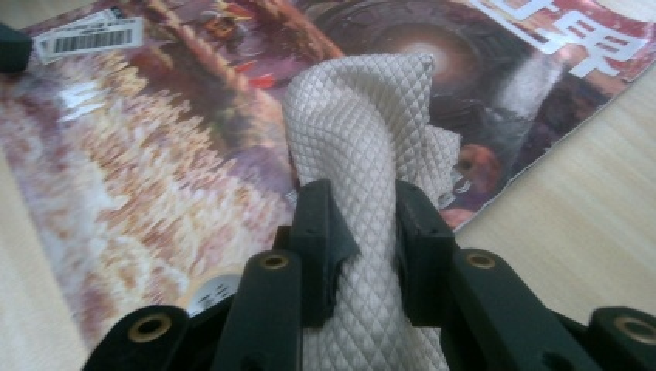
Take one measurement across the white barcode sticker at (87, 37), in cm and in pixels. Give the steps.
Physical size ~ 3.9 cm
Edges: (48, 42), (140, 31)
Size in the image = sqrt((140 - 48)**2 + (42 - 31)**2) = 93 px
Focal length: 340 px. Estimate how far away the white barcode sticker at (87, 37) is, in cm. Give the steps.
Depth = focal length * physical size / size in the image = 340 * 3.9 / 93 = 14.3 cm
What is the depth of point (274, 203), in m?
0.116
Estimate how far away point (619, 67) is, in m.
0.154
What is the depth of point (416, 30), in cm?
15.8
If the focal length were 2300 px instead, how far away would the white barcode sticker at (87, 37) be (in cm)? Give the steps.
Depth = focal length * physical size / size in the image = 2300 * 3.9 / 93 = 96.5 cm
